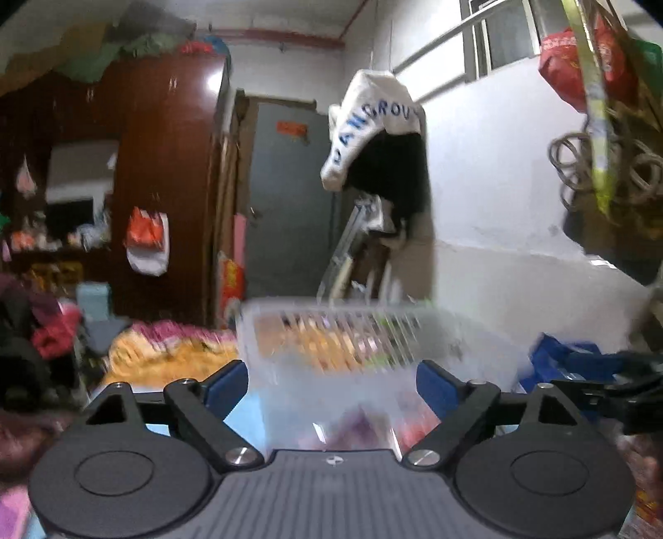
From the viewpoint, the surface at x=408, y=277 is farther than the surface at x=374, y=153 by approximately 286 mm.
The camera is separated from the surface at x=526, y=69 by 663 mm.
In this photo, of the surface at x=557, y=353 and the surface at x=343, y=492, the one closer to the camera is the surface at x=343, y=492.
